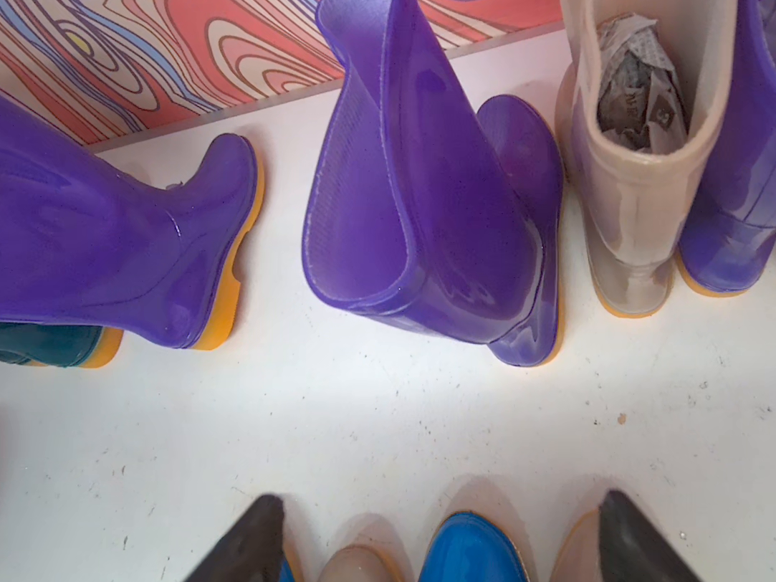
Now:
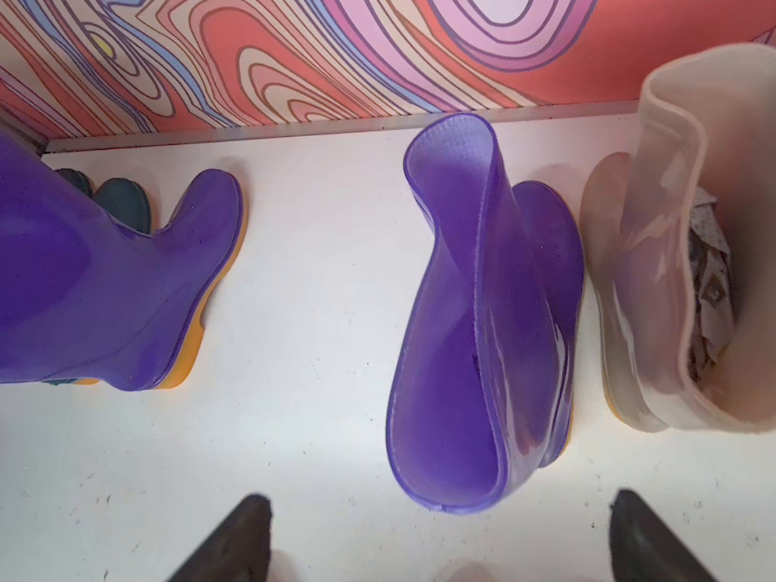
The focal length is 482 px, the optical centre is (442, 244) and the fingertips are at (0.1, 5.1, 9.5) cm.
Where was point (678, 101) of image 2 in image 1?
out of view
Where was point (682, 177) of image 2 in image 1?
out of view
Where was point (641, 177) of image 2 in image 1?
[570, 4]
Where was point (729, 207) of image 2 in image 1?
[671, 28]
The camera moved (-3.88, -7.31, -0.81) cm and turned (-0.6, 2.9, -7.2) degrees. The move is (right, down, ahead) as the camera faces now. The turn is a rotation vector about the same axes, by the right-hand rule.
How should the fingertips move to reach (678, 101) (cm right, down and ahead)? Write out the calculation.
Same point in image 1: out of view, so can't triangulate
Depth by eye ≈ 22.4 cm
Right of the camera ≈ 11.0 cm
Down from the camera ≈ -6.2 cm
Offset = (right, down, depth) − fingertips = (11.0, -6.2, 22.4) − (0.1, 5.1, 9.5) = (10.9, -11.3, 12.9) cm
Between the fingers? no
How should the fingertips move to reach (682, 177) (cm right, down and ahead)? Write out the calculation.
Same point in image 1: out of view, so can't triangulate
Depth by eye ≈ 20.5 cm
Right of the camera = (x − centre x) × depth / focal length = (682 − 442) × 20.5 / 482 = 10.2 cm
Down from the camera = (y − centre y) × depth / focal length = (177 − 244) × 20.5 / 482 = -2.8 cm
Offset = (right, down, depth) − fingertips = (10.2, -2.8, 20.5) − (0.1, 5.1, 9.5) = (10.1, -7.9, 11.0) cm
Between the fingers? no
